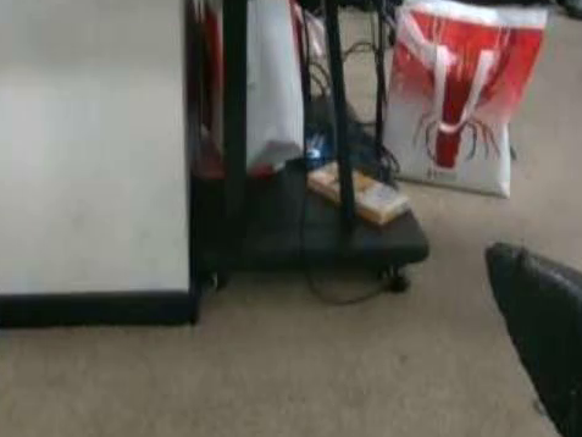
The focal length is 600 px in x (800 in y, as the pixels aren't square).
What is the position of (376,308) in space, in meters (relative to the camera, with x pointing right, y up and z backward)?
(0.139, -0.113, -1.031)

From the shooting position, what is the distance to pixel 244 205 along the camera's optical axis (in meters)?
1.04

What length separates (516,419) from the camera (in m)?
0.86

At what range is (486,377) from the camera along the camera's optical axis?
91.9 centimetres

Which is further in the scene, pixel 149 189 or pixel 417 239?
pixel 417 239

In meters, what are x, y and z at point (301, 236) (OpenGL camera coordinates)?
(0.018, -0.024, -1.042)

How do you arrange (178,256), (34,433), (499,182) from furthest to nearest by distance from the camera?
(499,182) → (178,256) → (34,433)

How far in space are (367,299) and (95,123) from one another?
50.3cm

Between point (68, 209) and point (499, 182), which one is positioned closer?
point (68, 209)

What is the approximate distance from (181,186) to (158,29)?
178mm

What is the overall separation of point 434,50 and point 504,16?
0.14 metres

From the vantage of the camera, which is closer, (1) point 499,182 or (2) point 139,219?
(2) point 139,219

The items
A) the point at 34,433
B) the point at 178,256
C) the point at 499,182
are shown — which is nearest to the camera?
the point at 34,433

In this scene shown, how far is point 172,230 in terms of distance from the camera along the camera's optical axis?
90.6 cm

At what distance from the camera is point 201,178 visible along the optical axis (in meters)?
1.18

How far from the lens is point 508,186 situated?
1.39m

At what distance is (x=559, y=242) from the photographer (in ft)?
4.12

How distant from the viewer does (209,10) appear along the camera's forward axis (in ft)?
3.45

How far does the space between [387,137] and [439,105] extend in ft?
0.43

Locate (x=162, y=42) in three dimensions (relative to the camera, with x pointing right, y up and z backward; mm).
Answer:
(-174, 180, -809)

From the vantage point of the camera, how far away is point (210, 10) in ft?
3.45

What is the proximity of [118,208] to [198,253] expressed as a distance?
16.1 cm

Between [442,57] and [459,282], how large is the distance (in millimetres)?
392
